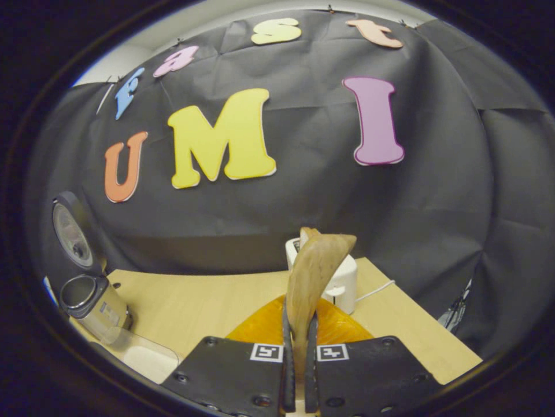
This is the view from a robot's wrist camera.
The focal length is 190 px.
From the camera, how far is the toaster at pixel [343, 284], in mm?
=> 302 millimeters
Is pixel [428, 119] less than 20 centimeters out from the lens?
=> No
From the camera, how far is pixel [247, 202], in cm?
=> 52.9 centimeters
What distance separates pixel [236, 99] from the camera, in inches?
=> 18.9 inches
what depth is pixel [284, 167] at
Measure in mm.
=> 492 millimeters
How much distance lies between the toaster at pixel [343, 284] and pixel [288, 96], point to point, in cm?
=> 54.9 centimeters
